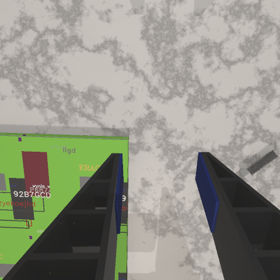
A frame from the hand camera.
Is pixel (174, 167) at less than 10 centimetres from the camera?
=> No
